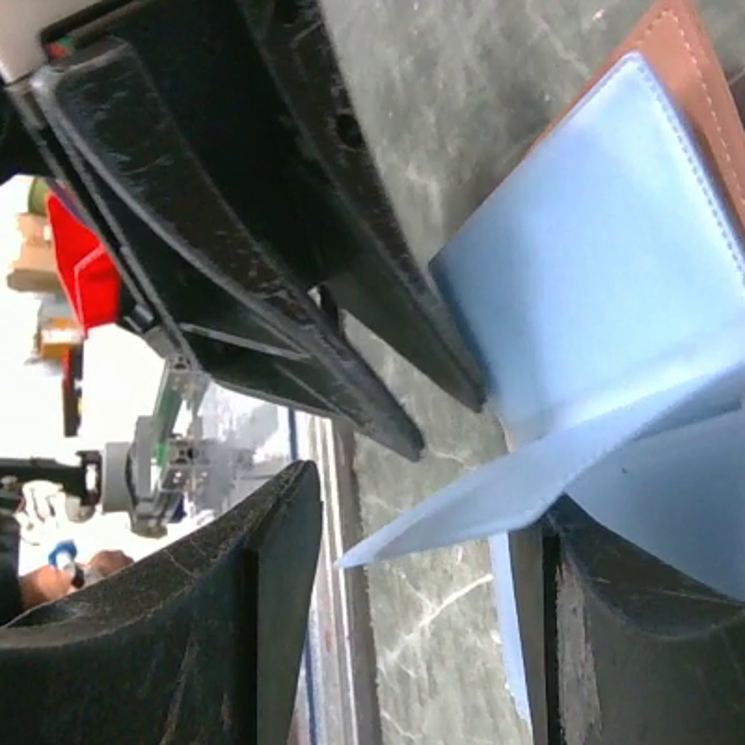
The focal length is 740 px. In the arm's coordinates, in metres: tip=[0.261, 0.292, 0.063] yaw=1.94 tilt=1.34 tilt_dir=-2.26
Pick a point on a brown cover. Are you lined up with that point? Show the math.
Brown cover: pixel (699, 82)
Where the gripper would land, going straight down: (632, 471)
Error right in the image ≈ 0.042 m
Error up in the image ≈ 0.072 m
Image right, in the arm's axes = (cos(yaw), sin(yaw)) = (cos(1.94), sin(1.94)) = (-0.361, 0.933)
Image up, in the arm's axes = (-sin(yaw), cos(yaw)) = (-0.933, -0.361)
Move = error right × image right + error up × image up = 0.042 × (-0.361, 0.933) + 0.072 × (-0.933, -0.361) = (-0.082, 0.013) m
Goal = tip + move = (0.261, 0.292) + (-0.082, 0.013) = (0.179, 0.305) m
Distance to move = √((-0.082)² + 0.013²) = 0.083 m
Lined up (within 0.02 m)? 0.083 ≥ 0.02, so no
